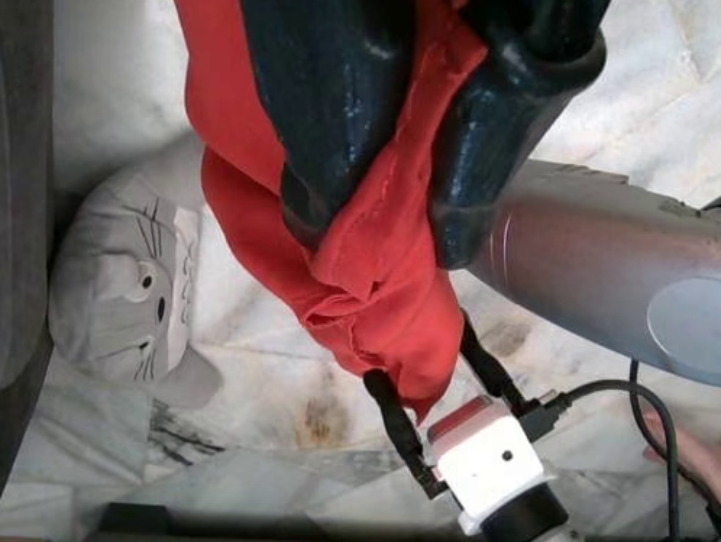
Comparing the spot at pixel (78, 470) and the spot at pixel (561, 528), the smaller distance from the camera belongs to the spot at pixel (561, 528).
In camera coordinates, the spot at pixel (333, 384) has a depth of 116.6 cm.
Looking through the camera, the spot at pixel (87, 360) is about 82.4 cm away.
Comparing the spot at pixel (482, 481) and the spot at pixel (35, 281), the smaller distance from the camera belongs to the spot at pixel (482, 481).
